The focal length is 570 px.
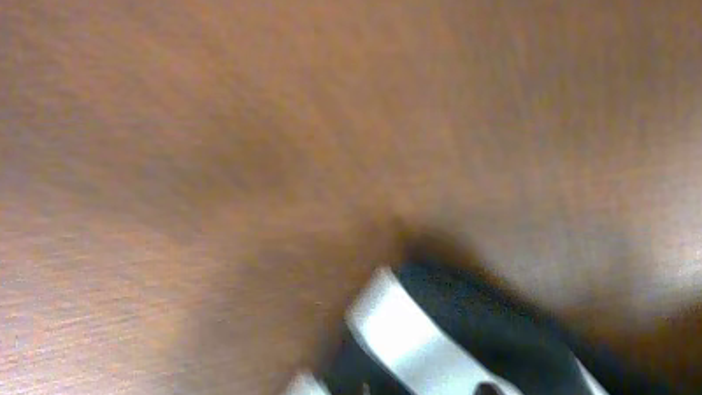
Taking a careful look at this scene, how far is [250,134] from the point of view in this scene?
13.0 centimetres

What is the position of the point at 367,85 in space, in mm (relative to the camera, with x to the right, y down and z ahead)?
(4, -25, 129)

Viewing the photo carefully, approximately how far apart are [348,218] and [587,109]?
6.3cm

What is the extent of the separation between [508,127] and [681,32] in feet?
0.161

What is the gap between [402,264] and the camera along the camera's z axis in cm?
13.7

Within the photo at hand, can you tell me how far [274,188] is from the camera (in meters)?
0.133

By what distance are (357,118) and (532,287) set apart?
0.201 feet

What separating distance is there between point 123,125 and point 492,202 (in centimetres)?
8.4

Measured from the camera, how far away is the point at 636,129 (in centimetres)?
13.4

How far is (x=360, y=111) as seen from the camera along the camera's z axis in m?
0.130

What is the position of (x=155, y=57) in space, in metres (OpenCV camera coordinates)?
(-0.040, -0.029, 0.126)

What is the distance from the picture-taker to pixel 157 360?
13.9 cm

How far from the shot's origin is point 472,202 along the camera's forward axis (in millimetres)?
136

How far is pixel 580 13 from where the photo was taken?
12.8cm

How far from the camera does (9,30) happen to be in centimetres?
12.4

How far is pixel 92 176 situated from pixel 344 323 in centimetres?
6.5

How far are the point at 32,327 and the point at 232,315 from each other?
4.3cm

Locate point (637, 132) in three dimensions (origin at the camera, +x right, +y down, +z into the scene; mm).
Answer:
(71, -16, 134)
